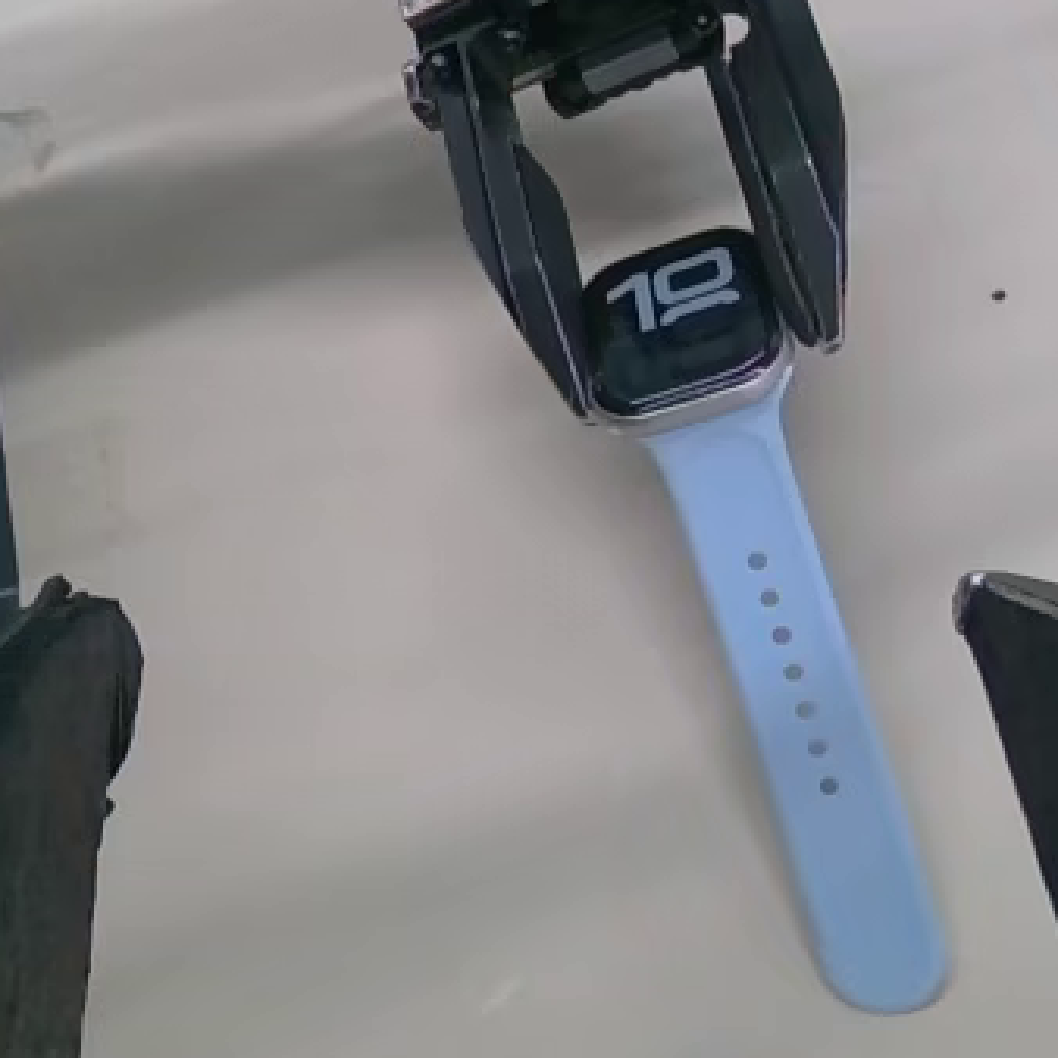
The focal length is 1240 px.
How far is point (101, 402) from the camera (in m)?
0.326
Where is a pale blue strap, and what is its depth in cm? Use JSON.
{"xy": [878, 934], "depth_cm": 20.6}
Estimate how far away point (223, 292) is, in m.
0.340
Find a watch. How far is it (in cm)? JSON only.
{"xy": [690, 342], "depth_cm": 20.9}
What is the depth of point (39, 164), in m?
0.384
